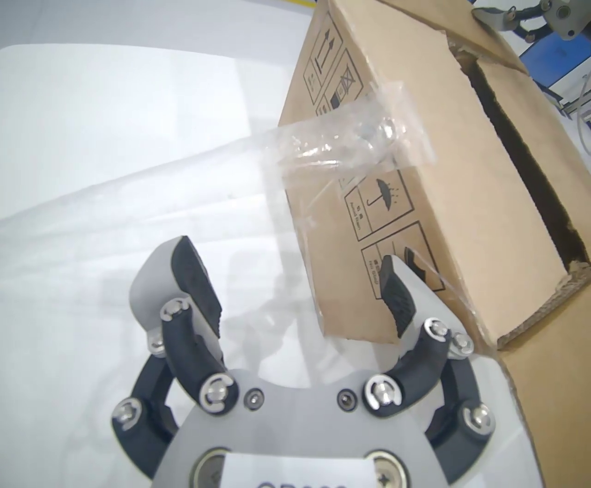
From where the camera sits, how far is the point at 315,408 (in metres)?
0.06

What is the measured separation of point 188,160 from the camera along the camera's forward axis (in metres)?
0.23

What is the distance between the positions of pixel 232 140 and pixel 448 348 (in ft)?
0.93

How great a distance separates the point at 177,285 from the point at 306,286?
164mm

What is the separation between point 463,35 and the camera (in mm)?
185

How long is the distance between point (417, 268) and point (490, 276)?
0.03m

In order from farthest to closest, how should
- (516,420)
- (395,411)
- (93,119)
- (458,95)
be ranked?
(516,420) > (93,119) > (458,95) > (395,411)

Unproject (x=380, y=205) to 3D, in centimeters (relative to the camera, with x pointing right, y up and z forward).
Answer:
(4.6, 2.3, 12.9)

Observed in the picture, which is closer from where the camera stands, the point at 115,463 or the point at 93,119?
the point at 115,463

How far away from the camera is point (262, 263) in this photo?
228mm

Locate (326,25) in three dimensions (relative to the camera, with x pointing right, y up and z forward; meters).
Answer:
(0.016, 0.151, 0.144)

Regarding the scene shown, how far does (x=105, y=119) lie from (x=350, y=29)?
0.837 feet

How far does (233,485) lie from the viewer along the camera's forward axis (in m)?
0.04

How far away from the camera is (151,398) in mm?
67

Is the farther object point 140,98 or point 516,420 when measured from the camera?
point 516,420

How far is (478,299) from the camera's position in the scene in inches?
3.63

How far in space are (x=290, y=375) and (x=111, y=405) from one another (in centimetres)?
14.2

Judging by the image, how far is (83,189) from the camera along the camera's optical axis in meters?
0.19

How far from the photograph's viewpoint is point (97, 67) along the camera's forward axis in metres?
0.23

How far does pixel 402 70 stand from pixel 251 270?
19.6cm

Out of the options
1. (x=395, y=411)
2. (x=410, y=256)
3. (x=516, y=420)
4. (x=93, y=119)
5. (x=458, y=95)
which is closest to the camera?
(x=395, y=411)

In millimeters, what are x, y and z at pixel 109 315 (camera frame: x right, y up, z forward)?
(-157, -58, 172)
